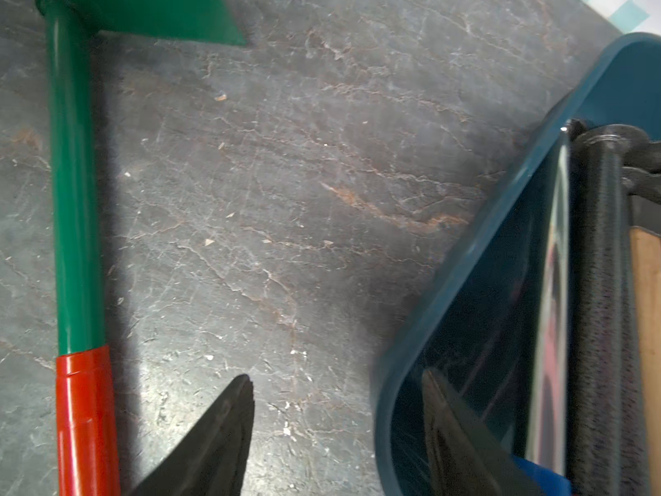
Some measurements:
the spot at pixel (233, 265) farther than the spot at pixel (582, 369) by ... 5.5 cm
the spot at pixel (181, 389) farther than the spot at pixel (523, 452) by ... 5.3 cm
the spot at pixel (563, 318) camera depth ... 16.3 cm
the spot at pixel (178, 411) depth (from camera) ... 19.0 cm
